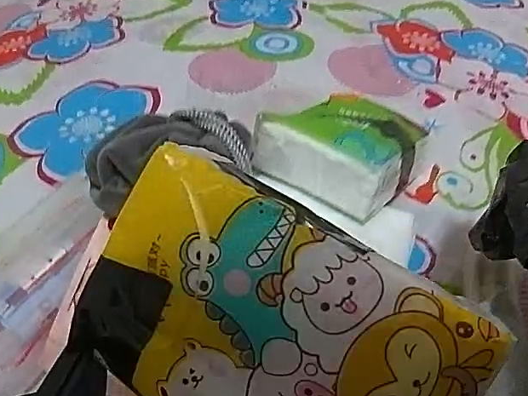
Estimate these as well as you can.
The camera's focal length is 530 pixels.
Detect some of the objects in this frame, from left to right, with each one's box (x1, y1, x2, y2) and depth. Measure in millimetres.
- gray cloth: [86, 109, 251, 218], 165 mm
- green white tissue pack: [253, 95, 425, 221], 180 mm

